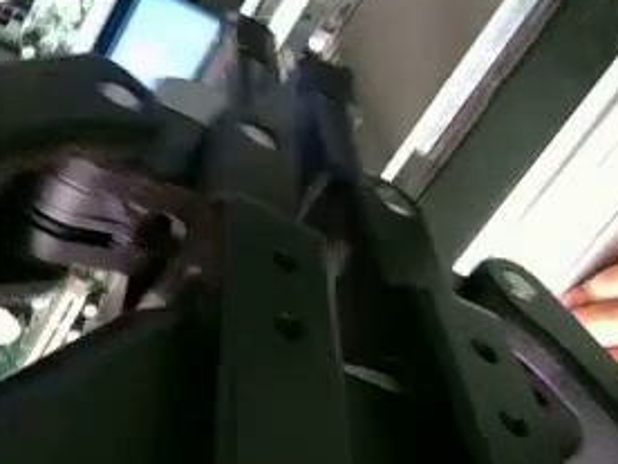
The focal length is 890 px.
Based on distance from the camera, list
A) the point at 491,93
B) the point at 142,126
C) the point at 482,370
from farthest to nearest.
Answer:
the point at 491,93
the point at 142,126
the point at 482,370

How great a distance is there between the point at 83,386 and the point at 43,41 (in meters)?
0.298

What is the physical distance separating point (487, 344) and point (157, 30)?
0.131 meters

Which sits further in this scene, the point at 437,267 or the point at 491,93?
the point at 491,93

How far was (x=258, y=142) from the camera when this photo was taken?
12.3cm

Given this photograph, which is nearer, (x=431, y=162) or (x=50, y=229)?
(x=50, y=229)

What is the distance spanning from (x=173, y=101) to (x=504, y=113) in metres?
0.101

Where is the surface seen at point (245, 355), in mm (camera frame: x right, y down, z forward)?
(-6, 10, 77)

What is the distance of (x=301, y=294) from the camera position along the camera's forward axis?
0.289ft

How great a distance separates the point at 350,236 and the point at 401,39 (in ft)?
0.649

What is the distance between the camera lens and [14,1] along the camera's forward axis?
32.9 cm

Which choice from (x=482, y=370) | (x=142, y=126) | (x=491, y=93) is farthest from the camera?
(x=491, y=93)

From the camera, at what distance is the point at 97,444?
2.79 inches

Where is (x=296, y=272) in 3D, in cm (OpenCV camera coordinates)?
(-0.1, 0.4, 9.1)

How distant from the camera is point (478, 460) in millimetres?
82

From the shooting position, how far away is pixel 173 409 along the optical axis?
78 mm

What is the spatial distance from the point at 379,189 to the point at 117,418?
68 mm

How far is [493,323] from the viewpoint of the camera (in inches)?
4.11

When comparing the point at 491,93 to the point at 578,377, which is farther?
the point at 491,93

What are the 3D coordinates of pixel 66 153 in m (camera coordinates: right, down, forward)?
(-0.029, -0.009, 0.103)

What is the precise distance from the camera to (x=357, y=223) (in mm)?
124

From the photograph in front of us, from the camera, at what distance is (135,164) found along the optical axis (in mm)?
113

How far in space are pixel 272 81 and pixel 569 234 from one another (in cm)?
33.8
